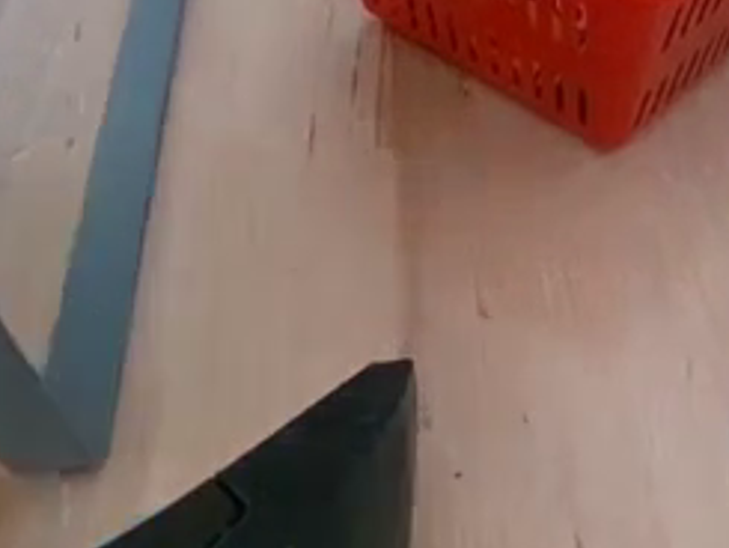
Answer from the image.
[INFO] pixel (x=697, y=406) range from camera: 189 millimetres
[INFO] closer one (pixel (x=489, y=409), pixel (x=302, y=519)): pixel (x=302, y=519)
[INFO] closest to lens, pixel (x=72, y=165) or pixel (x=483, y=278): pixel (x=483, y=278)
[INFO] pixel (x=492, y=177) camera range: 235 millimetres
